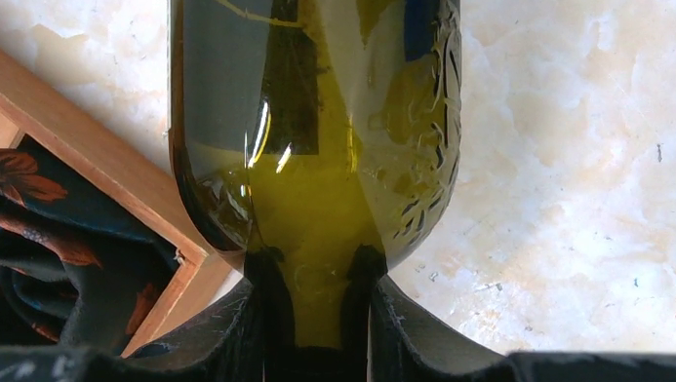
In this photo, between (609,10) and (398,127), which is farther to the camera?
(609,10)

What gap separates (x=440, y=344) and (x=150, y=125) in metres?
0.181

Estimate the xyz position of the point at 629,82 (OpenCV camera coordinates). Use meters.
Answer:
(0.121, -0.045, 0.176)

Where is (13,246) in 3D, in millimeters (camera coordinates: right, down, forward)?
(-117, 20, 148)

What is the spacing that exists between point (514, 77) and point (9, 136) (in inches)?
9.62

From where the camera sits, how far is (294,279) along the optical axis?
0.096 m

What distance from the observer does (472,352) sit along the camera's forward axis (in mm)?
69

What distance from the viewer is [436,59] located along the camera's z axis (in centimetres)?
9.3

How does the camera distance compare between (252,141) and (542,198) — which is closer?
(252,141)

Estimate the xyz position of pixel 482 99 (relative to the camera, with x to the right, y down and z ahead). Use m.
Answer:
(0.062, -0.039, 0.184)

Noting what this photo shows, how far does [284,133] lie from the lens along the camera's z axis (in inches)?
3.36

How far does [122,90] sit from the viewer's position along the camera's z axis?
0.207m

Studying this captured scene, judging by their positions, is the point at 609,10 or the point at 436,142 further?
the point at 609,10

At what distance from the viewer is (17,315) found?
15.6 centimetres

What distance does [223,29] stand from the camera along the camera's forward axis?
88mm

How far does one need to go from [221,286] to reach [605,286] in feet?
0.557

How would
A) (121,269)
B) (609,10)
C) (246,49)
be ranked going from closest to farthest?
(246,49)
(121,269)
(609,10)

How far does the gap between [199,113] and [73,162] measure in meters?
0.094

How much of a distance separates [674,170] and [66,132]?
0.249 metres

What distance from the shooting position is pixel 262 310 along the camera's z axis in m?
0.099

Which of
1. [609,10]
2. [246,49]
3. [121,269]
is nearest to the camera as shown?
[246,49]

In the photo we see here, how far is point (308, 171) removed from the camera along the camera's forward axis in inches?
3.38

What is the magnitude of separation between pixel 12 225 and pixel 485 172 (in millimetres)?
178
